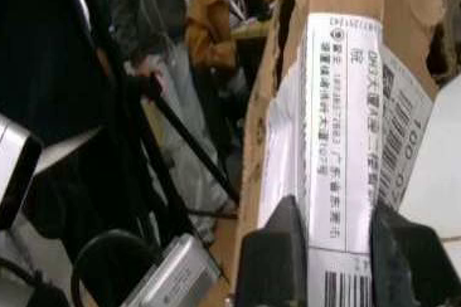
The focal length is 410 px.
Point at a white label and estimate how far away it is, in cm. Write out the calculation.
Location: (341, 59)
Endpoints: (304, 180), (378, 181)
Apparent size = sqrt((378 - 304)**2 + (181 - 180)**2) = 74 px
Real size ~ 2.2 cm
Distance from the camera = focal length * real size / apparent size = 410 * 2.2 / 74 = 12.2 cm
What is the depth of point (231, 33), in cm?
211.9
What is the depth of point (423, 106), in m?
0.170
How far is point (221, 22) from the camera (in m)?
2.103
